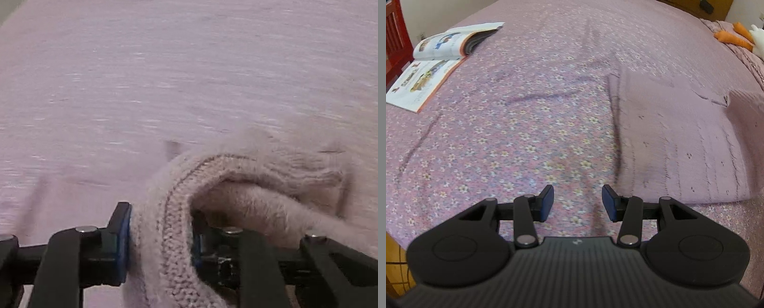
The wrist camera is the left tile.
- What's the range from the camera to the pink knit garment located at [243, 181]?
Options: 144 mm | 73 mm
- 144 mm
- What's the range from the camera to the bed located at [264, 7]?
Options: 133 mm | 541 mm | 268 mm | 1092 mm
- 541 mm
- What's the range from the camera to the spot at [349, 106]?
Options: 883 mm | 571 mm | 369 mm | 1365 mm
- 369 mm
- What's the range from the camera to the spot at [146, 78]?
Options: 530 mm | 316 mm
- 530 mm
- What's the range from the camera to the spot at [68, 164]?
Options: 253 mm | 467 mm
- 467 mm
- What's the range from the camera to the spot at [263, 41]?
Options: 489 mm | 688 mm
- 489 mm
